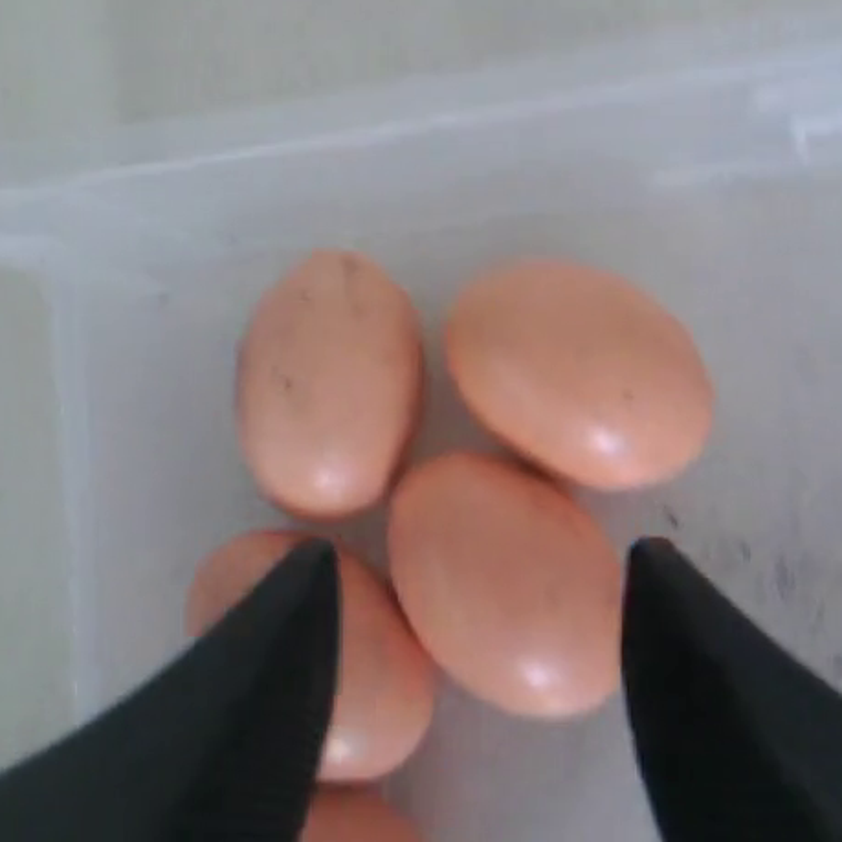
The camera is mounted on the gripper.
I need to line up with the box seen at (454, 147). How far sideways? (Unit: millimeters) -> Left: 6 mm.
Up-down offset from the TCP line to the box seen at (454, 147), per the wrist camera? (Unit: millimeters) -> Up: 44 mm.
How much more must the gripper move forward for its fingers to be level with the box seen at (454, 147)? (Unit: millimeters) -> Roughly 121 mm.
